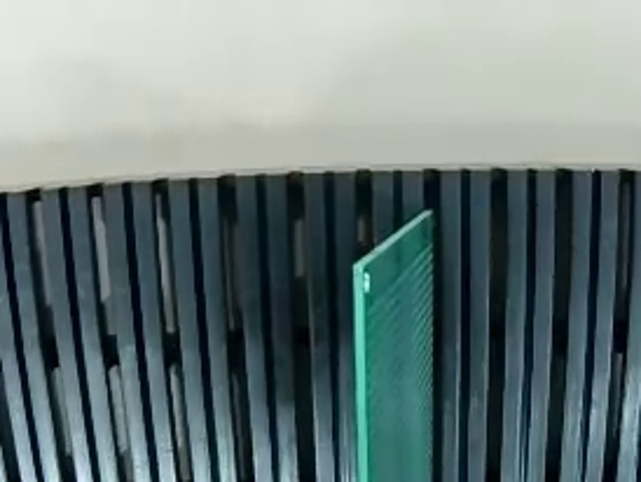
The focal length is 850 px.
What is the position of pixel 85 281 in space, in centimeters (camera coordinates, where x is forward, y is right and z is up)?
(20.1, -5.8, -0.9)

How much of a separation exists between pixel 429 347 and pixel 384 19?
0.279 ft

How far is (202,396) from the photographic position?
20.5 centimetres

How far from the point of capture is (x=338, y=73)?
21.6 centimetres

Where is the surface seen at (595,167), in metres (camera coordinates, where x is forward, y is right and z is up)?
(0.218, 0.073, 0.021)

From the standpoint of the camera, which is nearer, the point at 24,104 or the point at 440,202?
the point at 440,202

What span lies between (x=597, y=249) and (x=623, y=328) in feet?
0.074

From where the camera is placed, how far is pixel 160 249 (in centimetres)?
20.3

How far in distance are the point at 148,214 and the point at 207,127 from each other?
33mm

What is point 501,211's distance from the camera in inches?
7.84

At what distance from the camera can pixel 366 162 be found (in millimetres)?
219

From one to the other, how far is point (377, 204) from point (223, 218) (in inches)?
1.46

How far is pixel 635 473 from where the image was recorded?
20.6cm

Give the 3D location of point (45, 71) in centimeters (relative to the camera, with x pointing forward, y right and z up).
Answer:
(21.7, -7.4, 4.7)

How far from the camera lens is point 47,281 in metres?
0.202

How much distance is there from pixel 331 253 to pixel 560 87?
0.076m

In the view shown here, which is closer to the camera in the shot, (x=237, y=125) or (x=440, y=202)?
(x=440, y=202)

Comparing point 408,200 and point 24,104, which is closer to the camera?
point 408,200

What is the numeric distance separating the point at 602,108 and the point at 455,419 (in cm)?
9.2

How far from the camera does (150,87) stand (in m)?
0.217

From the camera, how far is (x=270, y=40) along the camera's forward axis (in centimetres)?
21.5
